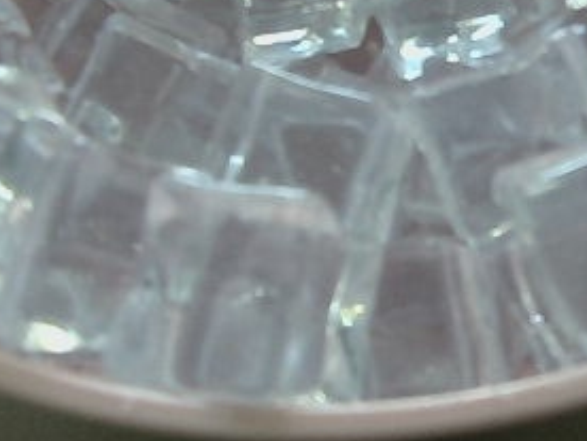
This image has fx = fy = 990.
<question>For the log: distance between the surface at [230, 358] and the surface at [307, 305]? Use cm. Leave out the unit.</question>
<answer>1.1</answer>
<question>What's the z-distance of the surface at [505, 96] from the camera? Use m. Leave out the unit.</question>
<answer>0.137</answer>
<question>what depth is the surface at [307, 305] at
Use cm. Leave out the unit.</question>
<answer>11.9</answer>
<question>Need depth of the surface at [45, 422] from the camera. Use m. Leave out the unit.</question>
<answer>0.207</answer>
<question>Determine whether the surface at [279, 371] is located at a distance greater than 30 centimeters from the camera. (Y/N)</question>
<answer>N</answer>
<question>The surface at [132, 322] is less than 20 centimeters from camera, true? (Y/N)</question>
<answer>Y</answer>
